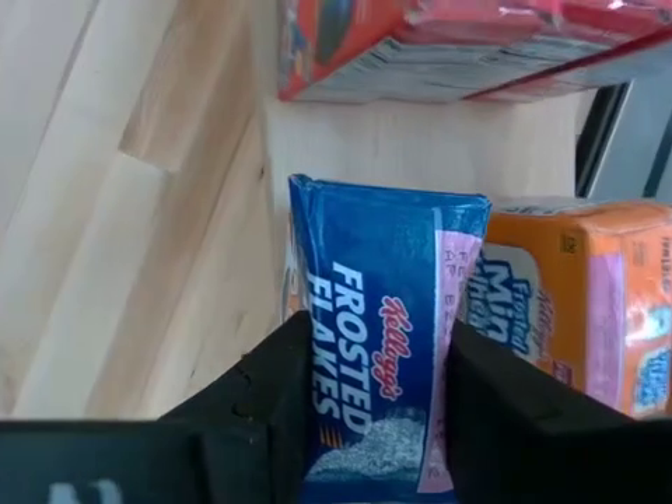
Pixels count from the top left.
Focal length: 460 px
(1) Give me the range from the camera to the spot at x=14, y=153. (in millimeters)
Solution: Roughly 286 millimeters.
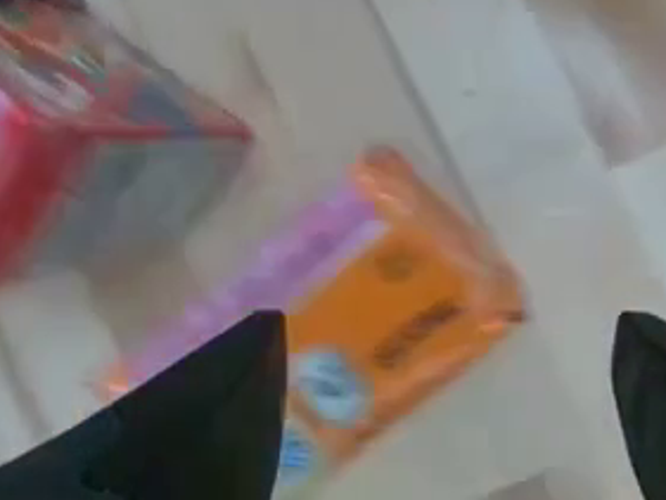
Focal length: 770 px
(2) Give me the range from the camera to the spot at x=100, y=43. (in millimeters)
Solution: Roughly 230 millimeters.
